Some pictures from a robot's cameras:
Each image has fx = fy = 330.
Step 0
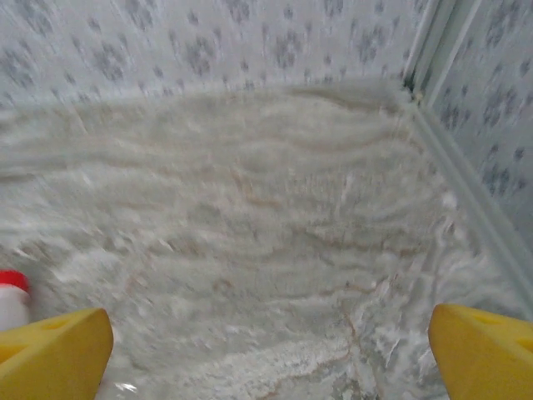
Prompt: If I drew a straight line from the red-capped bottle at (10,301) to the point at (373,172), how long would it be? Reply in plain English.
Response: The 3D distance between the red-capped bottle at (10,301) and the point at (373,172) comes to 33.2 centimetres.

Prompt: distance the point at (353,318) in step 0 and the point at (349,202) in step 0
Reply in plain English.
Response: The direct distance between the point at (353,318) in step 0 and the point at (349,202) in step 0 works out to 11.1 centimetres.

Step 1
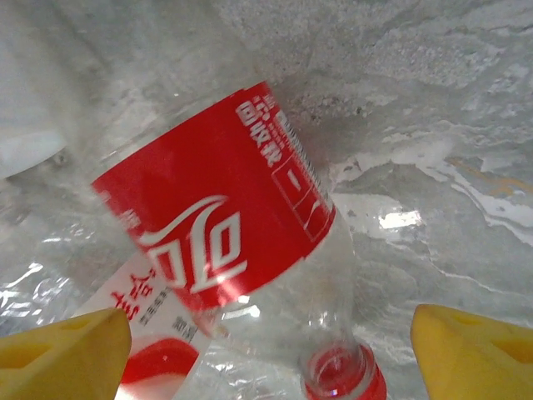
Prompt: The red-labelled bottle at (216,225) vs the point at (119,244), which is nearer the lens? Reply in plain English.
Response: Looking at the red-labelled bottle at (216,225) and the point at (119,244), the camera sits closer to the red-labelled bottle at (216,225).

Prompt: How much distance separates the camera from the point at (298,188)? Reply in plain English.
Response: The distance between the camera and the point at (298,188) comes out to 8.4 centimetres.

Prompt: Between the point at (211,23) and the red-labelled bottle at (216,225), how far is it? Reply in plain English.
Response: The direct distance between the red-labelled bottle at (216,225) and the point at (211,23) works out to 8.2 centimetres.

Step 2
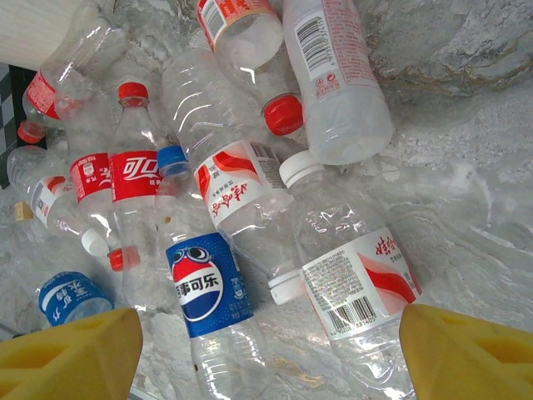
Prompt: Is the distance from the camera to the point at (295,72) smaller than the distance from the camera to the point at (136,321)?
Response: Nope.

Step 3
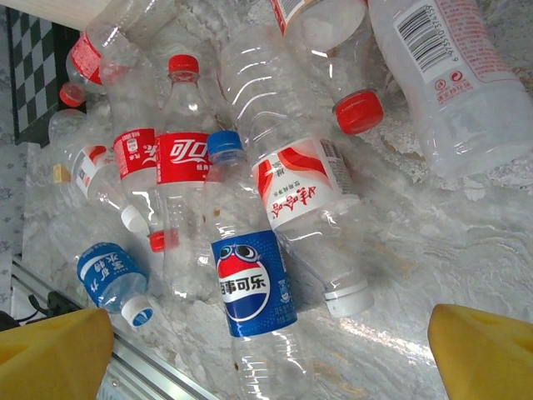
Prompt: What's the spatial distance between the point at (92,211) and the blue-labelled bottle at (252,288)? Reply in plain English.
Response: Going straight from the point at (92,211) to the blue-labelled bottle at (252,288) covers 36.6 centimetres.

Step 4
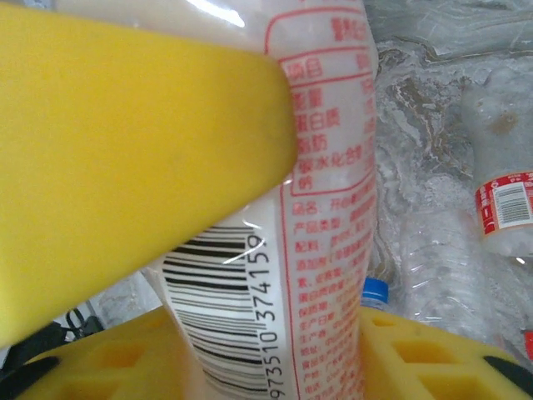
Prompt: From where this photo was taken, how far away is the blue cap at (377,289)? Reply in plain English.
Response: In camera coordinates, the blue cap at (377,289) has a depth of 28.2 centimetres.

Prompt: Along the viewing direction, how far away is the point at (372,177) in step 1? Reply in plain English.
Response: Looking through the camera, the point at (372,177) in step 1 is about 13.0 centimetres away.

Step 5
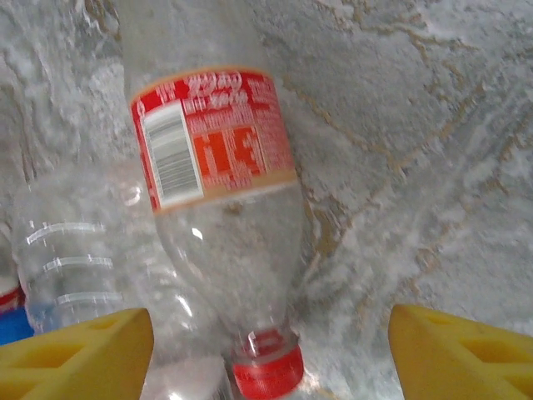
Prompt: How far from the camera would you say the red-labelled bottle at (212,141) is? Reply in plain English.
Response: The depth at the red-labelled bottle at (212,141) is 11.0 centimetres.

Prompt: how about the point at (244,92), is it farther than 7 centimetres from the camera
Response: Yep.

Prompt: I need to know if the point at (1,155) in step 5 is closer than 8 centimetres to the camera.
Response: Nope.

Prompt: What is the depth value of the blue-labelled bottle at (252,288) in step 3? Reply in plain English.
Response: Looking through the camera, the blue-labelled bottle at (252,288) in step 3 is about 24.9 centimetres away.

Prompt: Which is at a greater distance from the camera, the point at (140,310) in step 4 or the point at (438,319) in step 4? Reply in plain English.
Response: Between the point at (140,310) in step 4 and the point at (438,319) in step 4, the one lying at greater depth is the point at (140,310) in step 4.

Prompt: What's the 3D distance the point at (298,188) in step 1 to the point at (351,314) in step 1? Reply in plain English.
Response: The actual distance between the point at (298,188) in step 1 and the point at (351,314) in step 1 is close to 10.0 centimetres.

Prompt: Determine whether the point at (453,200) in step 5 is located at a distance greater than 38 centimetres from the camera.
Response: Nope.

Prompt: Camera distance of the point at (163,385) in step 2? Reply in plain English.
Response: The camera sees the point at (163,385) in step 2 at a depth of 36.2 centimetres.

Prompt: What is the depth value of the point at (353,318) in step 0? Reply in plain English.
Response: The estimated depth of the point at (353,318) in step 0 from the camera is 24.9 centimetres.

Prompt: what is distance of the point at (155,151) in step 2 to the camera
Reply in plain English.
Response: From where the picture was taken, the point at (155,151) in step 2 is about 33.1 centimetres away.

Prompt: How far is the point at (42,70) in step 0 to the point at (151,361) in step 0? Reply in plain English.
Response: Straight-line distance, the point at (42,70) in step 0 to the point at (151,361) in step 0: 39.3 centimetres.

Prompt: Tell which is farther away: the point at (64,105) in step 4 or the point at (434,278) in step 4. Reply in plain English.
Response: Comparing how far the point at (64,105) in step 4 and the point at (434,278) in step 4 are from the camera, the farther is the point at (434,278) in step 4.

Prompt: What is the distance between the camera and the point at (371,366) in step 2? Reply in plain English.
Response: Judging by eye, the point at (371,366) in step 2 is 19.0 centimetres from the camera.

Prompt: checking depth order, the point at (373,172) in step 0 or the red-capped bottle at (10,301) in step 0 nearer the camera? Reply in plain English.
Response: In the depth comparison of the point at (373,172) in step 0 and the red-capped bottle at (10,301) in step 0, the closer one is the red-capped bottle at (10,301) in step 0.

